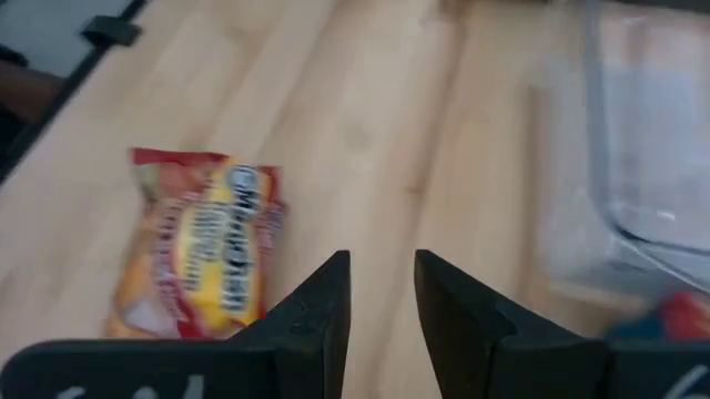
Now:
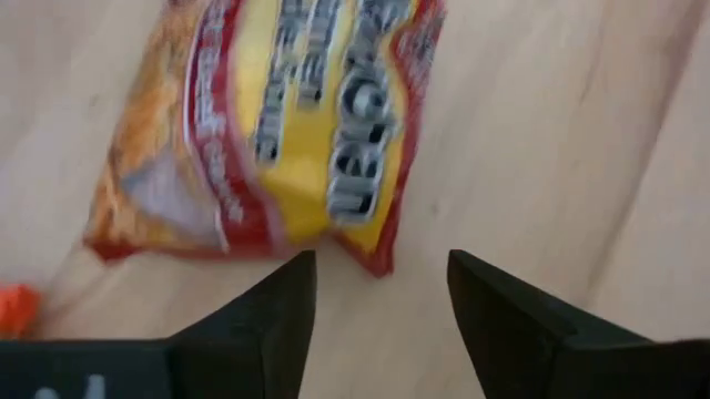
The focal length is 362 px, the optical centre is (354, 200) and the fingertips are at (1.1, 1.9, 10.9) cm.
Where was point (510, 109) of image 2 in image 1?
[333, 237]
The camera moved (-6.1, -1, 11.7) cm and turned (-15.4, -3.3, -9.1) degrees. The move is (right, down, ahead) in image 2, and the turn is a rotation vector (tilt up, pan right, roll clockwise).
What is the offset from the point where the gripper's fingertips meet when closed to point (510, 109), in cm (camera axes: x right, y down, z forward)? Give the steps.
In image 1: (333, 237)
Lens distortion: small
Corrected for the turn = (333, 237) rotated by (15.4, 3.3, 9.1) degrees = (356, 137)
Disparity in x = 356 - 510 = -154 px
Pixels from centre = 356 - 354 = 2 px
Depth = (focal length * move right - pixels from centre * move ahead) / disparity = (362 * (-6.1) - 2 * 11.7) / (-154) = (-2208.2 - 23.4) / (-154) = -2231.6 / (-154) = 14.5 cm
Right of the camera = (x - centre x) * depth / focal length = (510 - 354) * 14.5 / 362 = 6.2 cm
Down from the camera = (y - centre y) * depth / focal length = (109 - 200) * 14.5 / 362 = -3.6 cm
From the fingertips = (right, down, depth) - fingertips = (6.2, -3.6, 14.5) - (1.1, 1.9, 10.9) = (5.1, -5.5, 3.6) cm
Is that point where the fingertips would close? no
